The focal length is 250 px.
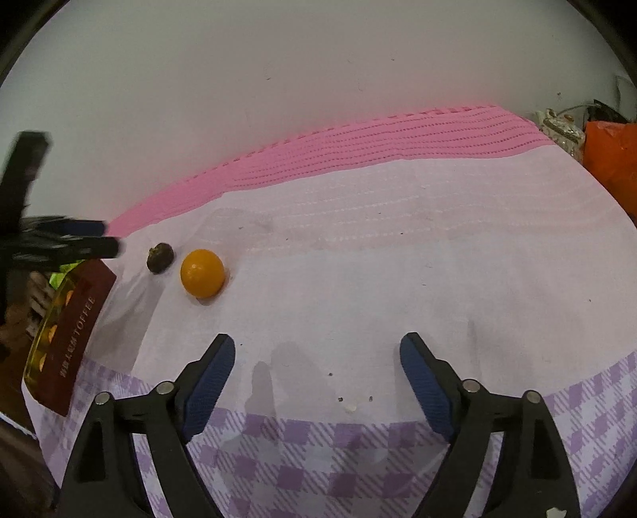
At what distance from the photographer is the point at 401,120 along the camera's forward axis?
0.301m

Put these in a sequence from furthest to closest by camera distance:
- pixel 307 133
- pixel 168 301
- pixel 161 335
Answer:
pixel 307 133
pixel 168 301
pixel 161 335

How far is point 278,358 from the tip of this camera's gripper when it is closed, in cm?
2.7

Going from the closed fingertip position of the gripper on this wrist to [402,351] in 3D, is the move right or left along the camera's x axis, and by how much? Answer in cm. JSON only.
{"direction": "right", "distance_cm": 4.0}

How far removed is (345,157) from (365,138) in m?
0.056

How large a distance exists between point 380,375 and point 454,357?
0.040m

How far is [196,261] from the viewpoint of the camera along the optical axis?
171mm

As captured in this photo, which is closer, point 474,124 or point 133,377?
point 133,377

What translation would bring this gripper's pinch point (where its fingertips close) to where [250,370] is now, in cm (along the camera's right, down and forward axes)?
(-4.0, 2.2, 0.4)

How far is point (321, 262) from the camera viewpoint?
0.174 m

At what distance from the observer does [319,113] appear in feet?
1.120

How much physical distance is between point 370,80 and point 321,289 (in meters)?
0.341

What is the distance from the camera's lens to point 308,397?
0.115 m

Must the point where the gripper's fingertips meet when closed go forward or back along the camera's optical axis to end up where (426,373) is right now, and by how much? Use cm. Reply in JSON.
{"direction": "back", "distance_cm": 4.9}

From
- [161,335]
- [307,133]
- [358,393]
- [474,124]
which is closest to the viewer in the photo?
[358,393]

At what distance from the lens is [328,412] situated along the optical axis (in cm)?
10.7

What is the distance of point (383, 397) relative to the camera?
0.343 feet

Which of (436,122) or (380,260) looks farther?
(436,122)

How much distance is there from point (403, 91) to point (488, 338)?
37.4 cm

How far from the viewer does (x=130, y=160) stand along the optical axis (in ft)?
1.293

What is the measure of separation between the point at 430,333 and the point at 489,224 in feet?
0.336

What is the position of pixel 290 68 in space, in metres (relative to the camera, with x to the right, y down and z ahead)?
(-0.040, -0.313, 0.282)

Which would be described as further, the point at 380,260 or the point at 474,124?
the point at 474,124

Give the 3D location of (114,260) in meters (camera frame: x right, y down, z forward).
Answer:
(-0.356, -0.019, 0.323)

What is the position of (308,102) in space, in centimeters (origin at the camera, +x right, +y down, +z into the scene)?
(-1.3, -27.1, 32.7)

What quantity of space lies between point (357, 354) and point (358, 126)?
334 mm

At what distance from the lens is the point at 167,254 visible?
0.761 feet
